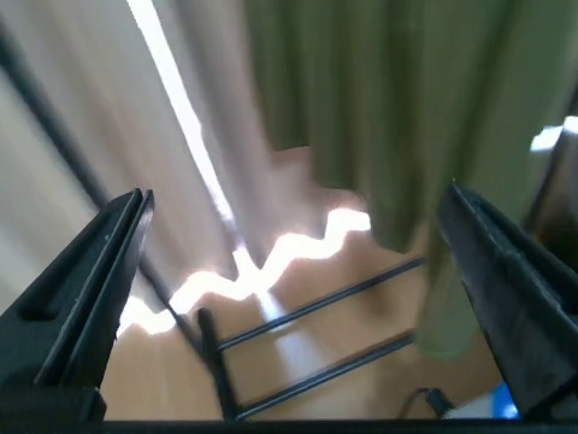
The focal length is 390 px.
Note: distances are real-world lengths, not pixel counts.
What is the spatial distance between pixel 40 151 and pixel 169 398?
572mm

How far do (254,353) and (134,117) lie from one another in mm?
567

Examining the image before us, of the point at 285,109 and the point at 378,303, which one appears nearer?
the point at 285,109

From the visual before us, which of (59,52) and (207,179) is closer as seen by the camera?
(59,52)

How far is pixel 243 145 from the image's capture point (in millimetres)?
729

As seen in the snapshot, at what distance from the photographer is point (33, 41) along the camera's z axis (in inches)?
19.06

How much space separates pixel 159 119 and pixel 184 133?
52mm

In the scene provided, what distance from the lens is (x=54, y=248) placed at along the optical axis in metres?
0.70

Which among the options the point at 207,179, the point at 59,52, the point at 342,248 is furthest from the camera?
the point at 342,248

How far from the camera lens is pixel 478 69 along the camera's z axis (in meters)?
0.32

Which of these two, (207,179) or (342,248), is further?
(342,248)

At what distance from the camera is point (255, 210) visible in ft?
2.78

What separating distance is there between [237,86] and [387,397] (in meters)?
0.66

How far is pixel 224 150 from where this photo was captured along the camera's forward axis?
2.324 feet

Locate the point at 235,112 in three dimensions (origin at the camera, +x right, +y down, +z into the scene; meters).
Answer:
(-0.094, -0.181, 0.673)

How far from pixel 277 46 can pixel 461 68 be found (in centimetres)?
25.5

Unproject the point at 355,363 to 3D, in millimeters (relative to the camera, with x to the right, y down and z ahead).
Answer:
(139, 310, 841)

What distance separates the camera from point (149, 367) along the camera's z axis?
88.8cm

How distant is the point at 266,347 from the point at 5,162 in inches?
24.53

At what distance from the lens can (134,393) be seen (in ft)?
2.79

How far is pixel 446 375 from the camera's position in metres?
0.81

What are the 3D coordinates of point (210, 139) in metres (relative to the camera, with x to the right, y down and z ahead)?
(-0.140, -0.137, 0.680)

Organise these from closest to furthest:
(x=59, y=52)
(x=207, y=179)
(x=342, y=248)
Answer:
1. (x=59, y=52)
2. (x=207, y=179)
3. (x=342, y=248)
